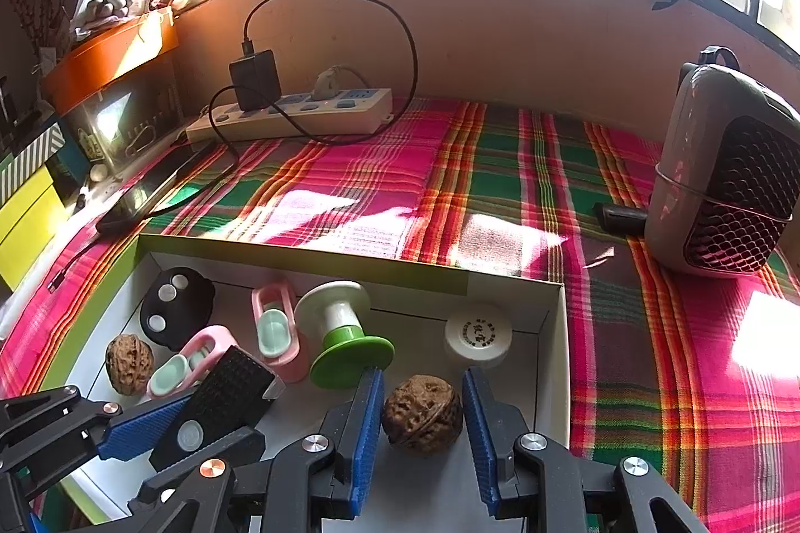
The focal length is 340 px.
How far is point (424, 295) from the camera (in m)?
0.145
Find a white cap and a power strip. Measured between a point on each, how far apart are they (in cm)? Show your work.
White cap: pixel (479, 331), depth ≈ 13.3 cm
Power strip: pixel (355, 111), depth ≈ 28.4 cm
Offset in the image plane ≈ 20.0 cm
Depth offset = 28.4 − 13.3 = 15.1 cm
Total distance = √(offset in the image plane² + depth offset²) = √(20.0² + 15.1²) = 25.1 cm
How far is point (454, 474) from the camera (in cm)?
11.5
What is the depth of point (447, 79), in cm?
35.2
